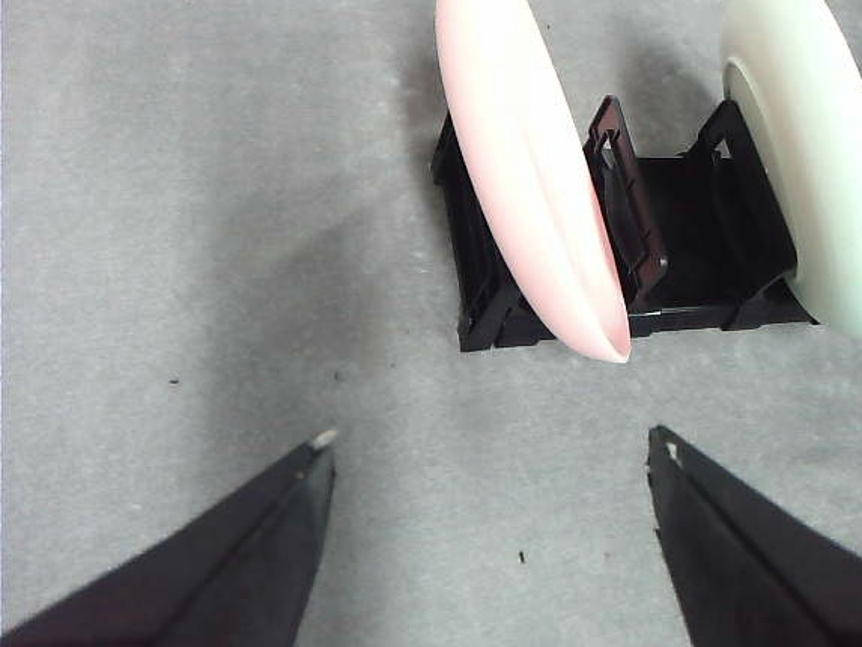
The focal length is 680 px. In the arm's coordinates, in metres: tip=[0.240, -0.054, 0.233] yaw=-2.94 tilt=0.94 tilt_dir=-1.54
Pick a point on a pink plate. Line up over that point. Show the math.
Pink plate: pixel (516, 131)
Spot straight below the gripper: (386, 606)
Offset right in the picture ≈ 0.018 m
Offset up in the picture ≈ 0.128 m
Picture right, in the arm's axes = (cos(yaw), sin(yaw)) = (cos(-2.94), sin(-2.94)) = (-0.980, -0.200)
Picture up, in the arm's axes = (-sin(yaw), cos(yaw)) = (0.200, -0.980)
Move = offset right · picture right + offset up · picture up = 0.018 · (-0.980, -0.200) + 0.128 · (0.200, -0.980) = (0.008, -0.129) m
Target = tip + move = (0.240, -0.054) + (0.008, -0.129) = (0.248, -0.183) m
Distance to move = √(0.008² + (-0.129)²) = 0.129 m
Lined up already (within 0.02 m)? 0.129 ≥ 0.02, so no
